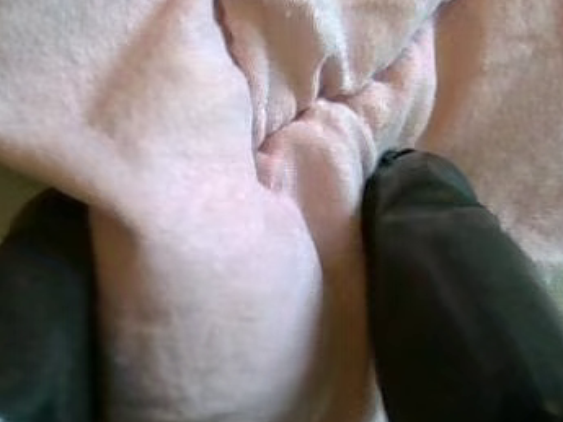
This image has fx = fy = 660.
which farther the spot at (379, 201) vs the spot at (208, 349): the spot at (379, 201)
the spot at (237, 261) z distance from camera: 0.067 m
distance the spot at (379, 201) to the spot at (237, 261): 0.025 m
the spot at (168, 312) z-depth: 0.061 m
the spot at (15, 149) vs the spot at (353, 18) farther: the spot at (353, 18)
